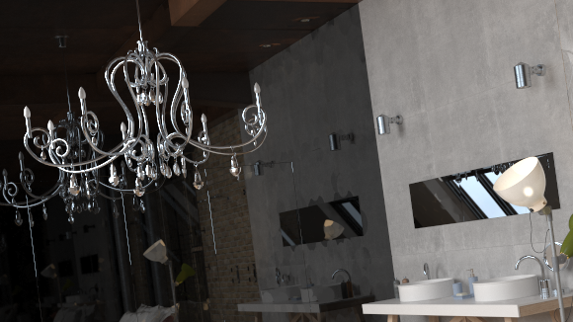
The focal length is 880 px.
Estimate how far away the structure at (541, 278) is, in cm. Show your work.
Edge pixels: (516, 261), (549, 294)
True span: about 31.4 cm
Span in pixels = sqrt((549 - 516)^2 + (294 - 261)^2) = 47 px
Distance = focal length * true span / span in pixels = 880 * 31.4 / 47 = 587.9 cm
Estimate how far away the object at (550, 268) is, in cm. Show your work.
Edge pixels: (566, 257), (549, 295)
True span: about 27.0 cm
Span in pixels = sqrt((566 - 549)^2 + (295 - 257)^2) = 42 px
Distance = focal length * true span / span in pixels = 880 * 27.0 / 42 = 565.7 cm
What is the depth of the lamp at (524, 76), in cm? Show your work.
Edge pixels: (514, 72), (545, 72)
True span: about 20.6 cm
Span in pixels = 545 - 514 = 31 px
Distance = focal length * true span / span in pixels = 880 * 20.6 / 31 = 584.8 cm
